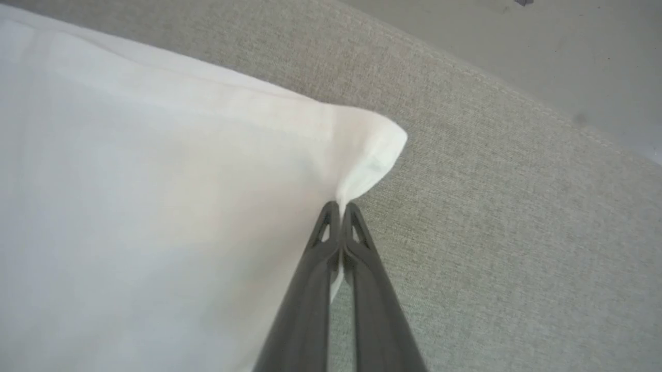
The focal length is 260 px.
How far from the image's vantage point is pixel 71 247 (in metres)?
0.10

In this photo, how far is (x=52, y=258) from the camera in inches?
3.77

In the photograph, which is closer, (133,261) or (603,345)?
(133,261)

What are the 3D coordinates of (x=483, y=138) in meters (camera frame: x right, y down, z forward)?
(0.076, -0.023, 0.127)

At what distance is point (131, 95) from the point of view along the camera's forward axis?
106 mm

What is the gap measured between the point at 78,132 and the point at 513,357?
22.8 cm

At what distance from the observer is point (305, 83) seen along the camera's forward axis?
0.11 metres

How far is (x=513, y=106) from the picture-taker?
0.14 m

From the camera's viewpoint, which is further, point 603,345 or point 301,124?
point 603,345

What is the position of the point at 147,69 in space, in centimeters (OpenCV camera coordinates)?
(-7.9, -4.9, 10.6)

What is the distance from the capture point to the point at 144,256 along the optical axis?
0.10 meters

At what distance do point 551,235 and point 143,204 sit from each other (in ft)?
0.64

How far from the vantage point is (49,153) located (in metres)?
0.10

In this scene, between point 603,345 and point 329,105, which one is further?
point 603,345

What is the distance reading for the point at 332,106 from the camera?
0.11m

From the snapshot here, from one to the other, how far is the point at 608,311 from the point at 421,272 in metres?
0.12

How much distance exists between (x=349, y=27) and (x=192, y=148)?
0.09 meters
